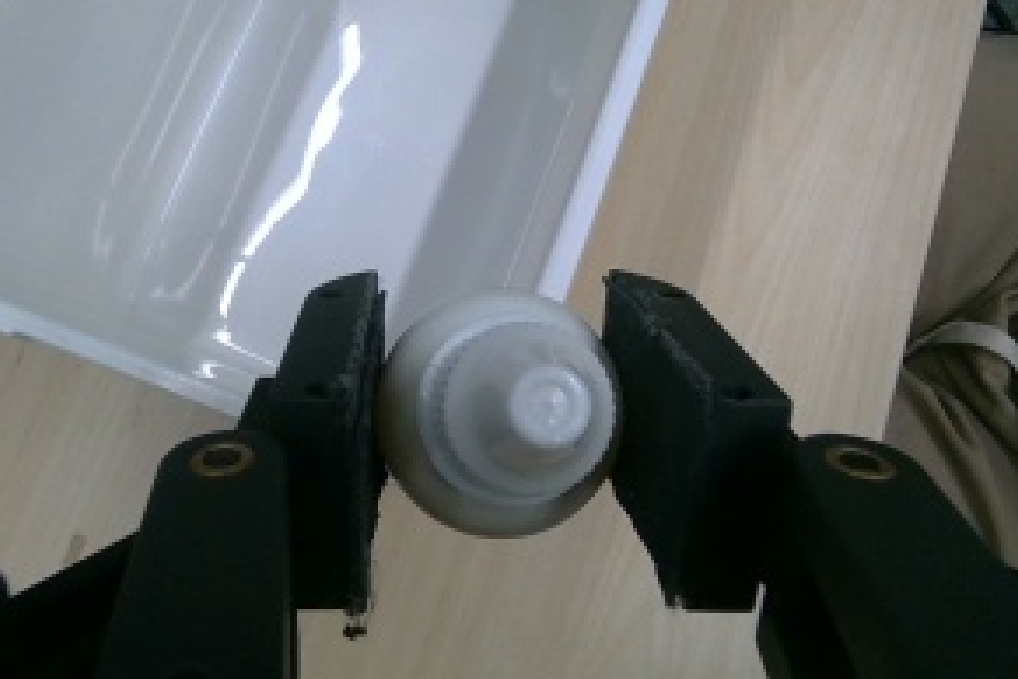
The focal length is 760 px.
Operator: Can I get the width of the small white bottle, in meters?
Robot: 0.028 m
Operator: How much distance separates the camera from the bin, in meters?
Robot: 0.338 m
